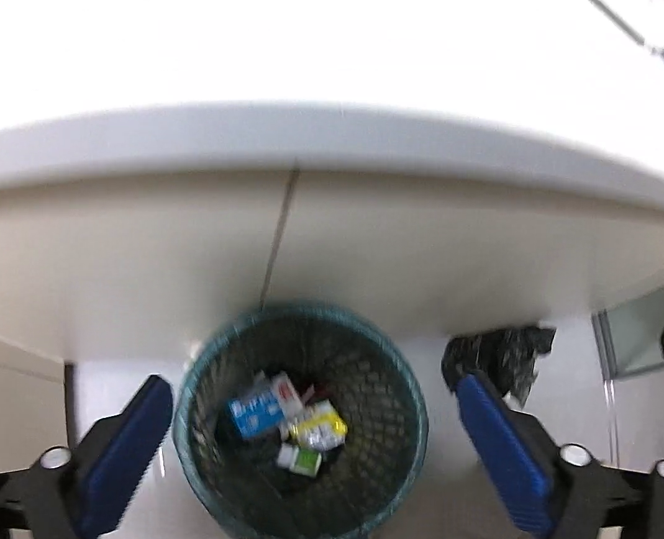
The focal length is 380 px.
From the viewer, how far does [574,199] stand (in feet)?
0.84

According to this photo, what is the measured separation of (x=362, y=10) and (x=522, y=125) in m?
0.09

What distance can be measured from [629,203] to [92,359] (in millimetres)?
919

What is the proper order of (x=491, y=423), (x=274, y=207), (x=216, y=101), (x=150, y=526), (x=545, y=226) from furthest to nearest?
(x=150, y=526)
(x=545, y=226)
(x=274, y=207)
(x=216, y=101)
(x=491, y=423)

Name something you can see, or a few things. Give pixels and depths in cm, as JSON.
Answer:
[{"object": "bin", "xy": [302, 430], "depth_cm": 57.3}]

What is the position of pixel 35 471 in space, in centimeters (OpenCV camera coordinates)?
(-6.5, 4.4, 5.6)

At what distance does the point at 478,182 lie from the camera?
22.2 cm

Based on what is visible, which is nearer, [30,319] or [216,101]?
[216,101]

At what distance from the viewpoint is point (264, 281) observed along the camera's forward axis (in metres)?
0.35

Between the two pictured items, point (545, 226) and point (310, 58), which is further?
point (545, 226)

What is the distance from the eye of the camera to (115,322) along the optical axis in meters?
0.42

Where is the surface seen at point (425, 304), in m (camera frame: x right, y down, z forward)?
(0.135, 0.050, 0.537)

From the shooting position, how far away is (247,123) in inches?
4.94

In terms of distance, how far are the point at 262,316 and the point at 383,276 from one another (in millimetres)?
143

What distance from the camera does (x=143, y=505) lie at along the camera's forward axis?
0.68m

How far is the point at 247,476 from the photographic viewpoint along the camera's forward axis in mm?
499

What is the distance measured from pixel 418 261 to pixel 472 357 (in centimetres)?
71.5

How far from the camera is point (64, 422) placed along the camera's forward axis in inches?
24.68
